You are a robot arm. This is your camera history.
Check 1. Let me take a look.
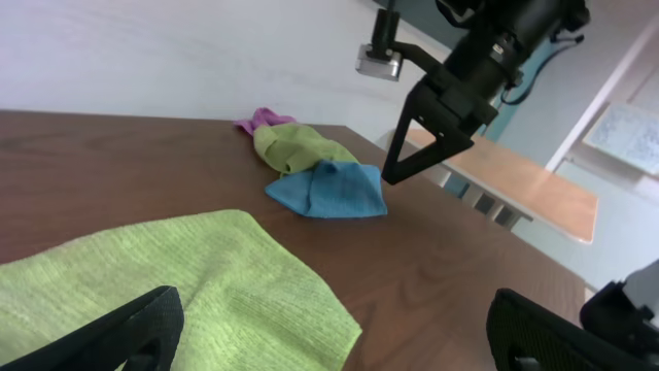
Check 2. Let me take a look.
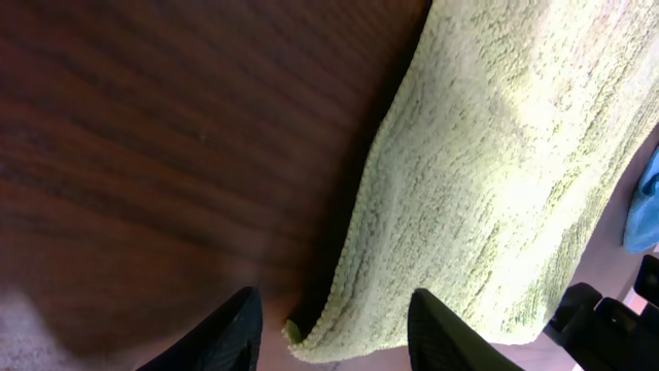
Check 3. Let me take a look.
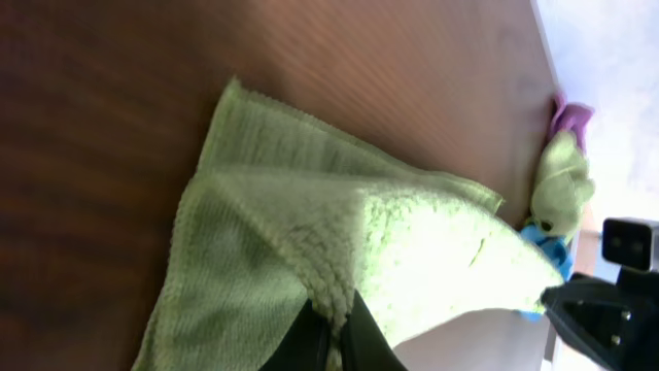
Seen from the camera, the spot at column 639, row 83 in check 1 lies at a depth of 188.7 centimetres.
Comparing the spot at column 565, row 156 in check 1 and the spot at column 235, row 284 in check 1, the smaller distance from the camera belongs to the spot at column 235, row 284 in check 1.
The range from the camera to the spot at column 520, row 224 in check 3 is 48.5 centimetres.
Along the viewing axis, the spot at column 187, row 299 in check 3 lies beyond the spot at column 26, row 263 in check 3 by 2.9 centimetres.
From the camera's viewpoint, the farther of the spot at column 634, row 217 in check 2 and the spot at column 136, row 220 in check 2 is the spot at column 634, row 217 in check 2.
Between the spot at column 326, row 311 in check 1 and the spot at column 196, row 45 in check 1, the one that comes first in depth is the spot at column 326, row 311 in check 1.
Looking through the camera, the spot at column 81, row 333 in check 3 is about 9.4 centimetres away.
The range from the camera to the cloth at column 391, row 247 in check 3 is 17.2 centimetres.
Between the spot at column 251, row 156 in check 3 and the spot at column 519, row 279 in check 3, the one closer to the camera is the spot at column 251, row 156 in check 3.
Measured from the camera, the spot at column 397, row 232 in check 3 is 17.2 centimetres away.
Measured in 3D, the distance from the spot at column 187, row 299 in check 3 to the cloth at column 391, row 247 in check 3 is 10.0 centimetres.
